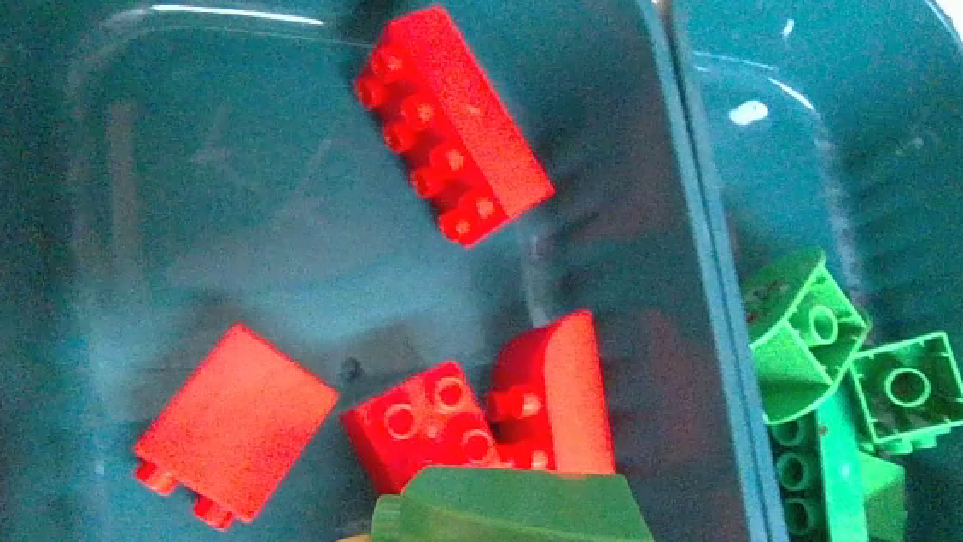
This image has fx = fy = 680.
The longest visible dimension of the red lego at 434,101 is 0.063m.
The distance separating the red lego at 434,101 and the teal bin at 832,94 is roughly 0.206m.
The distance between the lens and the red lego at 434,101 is 0.189m.
